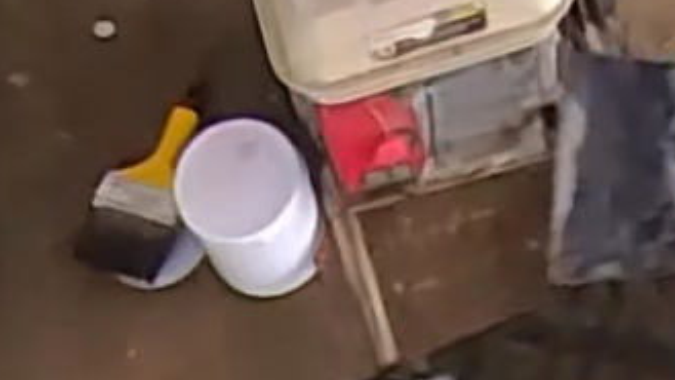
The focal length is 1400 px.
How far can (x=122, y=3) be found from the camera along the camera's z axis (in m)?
1.56

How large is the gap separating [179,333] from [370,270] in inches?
7.65

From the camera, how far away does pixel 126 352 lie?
52.22 inches

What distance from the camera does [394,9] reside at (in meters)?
1.03

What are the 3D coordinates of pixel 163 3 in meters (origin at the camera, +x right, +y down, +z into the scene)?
(-0.197, -0.211, 1.566)

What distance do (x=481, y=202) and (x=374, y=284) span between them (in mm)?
147

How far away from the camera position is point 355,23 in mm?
1037

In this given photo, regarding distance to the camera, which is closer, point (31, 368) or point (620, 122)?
point (620, 122)

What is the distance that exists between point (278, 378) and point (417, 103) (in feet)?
1.06

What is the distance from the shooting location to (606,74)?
1.997 feet

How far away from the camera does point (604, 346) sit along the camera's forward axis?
58.4 centimetres

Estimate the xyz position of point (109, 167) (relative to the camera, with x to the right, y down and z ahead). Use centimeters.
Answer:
(-24.3, -2.4, 148.6)

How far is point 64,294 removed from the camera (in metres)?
1.36

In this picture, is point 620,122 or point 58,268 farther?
point 58,268

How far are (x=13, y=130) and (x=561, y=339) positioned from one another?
102.6 centimetres

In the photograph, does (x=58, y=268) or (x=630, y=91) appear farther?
(x=58, y=268)

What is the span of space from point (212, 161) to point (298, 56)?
19.6cm

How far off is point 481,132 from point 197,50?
1.353 ft

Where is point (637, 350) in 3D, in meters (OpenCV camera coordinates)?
(0.121, 0.065, 0.582)

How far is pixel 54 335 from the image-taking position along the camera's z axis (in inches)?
52.96

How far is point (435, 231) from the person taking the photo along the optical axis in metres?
1.36
